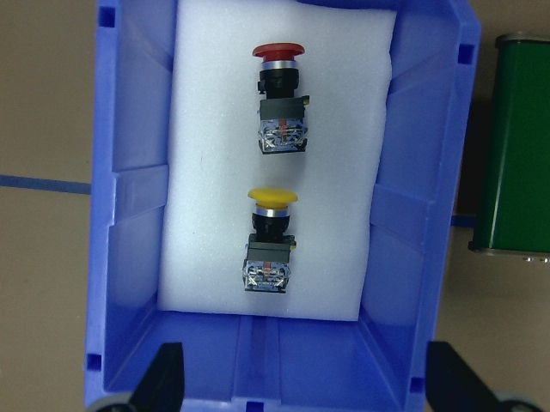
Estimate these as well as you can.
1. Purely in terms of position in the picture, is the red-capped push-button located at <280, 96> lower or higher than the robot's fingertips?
higher
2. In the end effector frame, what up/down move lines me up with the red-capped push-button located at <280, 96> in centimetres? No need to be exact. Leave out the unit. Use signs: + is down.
-12
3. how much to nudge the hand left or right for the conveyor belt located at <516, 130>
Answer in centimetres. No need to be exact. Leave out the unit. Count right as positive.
+16
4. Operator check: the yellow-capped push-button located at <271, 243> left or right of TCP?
left
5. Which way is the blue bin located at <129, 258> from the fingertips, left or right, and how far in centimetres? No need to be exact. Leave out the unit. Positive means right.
-11
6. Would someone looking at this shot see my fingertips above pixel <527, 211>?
no
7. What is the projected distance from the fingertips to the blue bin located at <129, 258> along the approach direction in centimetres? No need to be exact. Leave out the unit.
10
